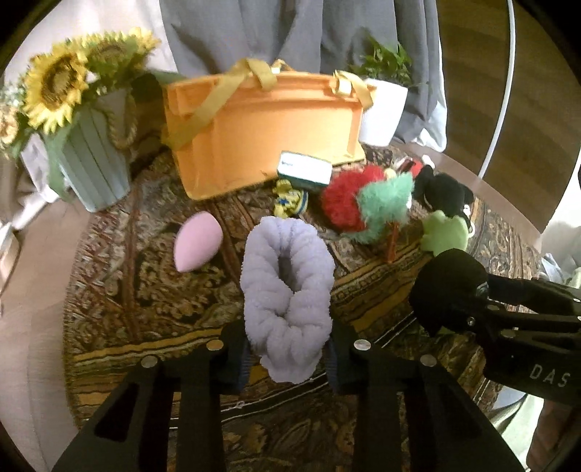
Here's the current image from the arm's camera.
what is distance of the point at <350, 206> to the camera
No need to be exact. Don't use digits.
Nineteen centimetres
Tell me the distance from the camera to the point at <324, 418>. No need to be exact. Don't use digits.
Eleven centimetres
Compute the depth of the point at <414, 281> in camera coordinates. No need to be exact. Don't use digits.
Eighteen centimetres
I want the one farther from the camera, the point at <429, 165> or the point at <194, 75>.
The point at <194, 75>
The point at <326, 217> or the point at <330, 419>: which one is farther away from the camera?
The point at <326, 217>
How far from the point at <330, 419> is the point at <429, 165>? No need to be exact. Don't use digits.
Thirty-six centimetres
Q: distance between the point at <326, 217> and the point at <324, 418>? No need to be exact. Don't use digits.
Nineteen centimetres
